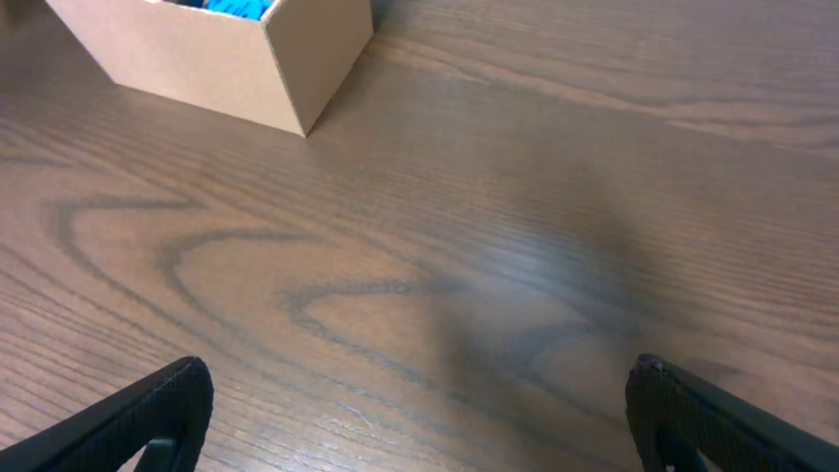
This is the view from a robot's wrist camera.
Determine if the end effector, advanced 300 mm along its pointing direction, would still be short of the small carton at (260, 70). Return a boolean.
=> false
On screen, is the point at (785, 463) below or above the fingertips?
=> below
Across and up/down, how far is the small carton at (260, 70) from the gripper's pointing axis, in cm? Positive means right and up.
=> [-10.5, 5.3]
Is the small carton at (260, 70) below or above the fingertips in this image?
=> above
